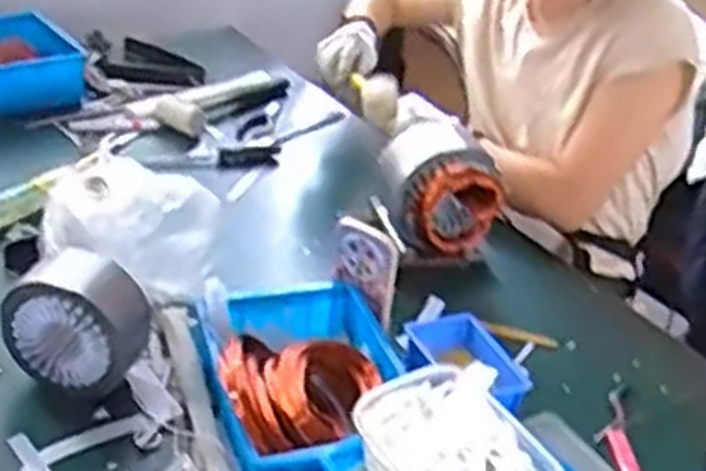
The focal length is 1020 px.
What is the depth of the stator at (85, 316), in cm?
114.7
